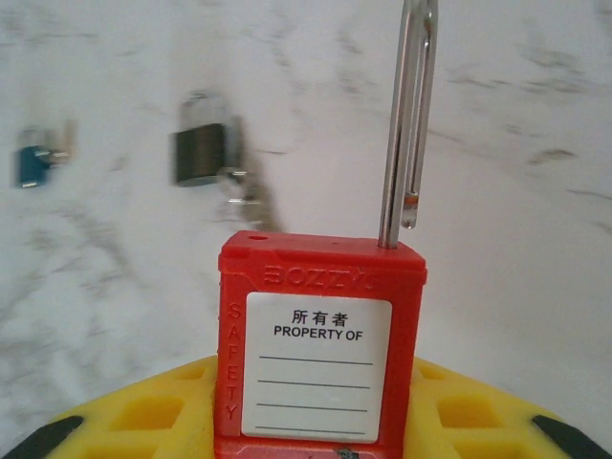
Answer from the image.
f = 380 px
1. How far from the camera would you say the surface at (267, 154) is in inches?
7.5
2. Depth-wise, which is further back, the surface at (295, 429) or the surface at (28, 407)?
surface at (28, 407)
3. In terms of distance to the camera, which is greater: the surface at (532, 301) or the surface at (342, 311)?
surface at (532, 301)
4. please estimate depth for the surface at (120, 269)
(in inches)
8.7
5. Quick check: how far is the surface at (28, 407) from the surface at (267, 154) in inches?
8.9
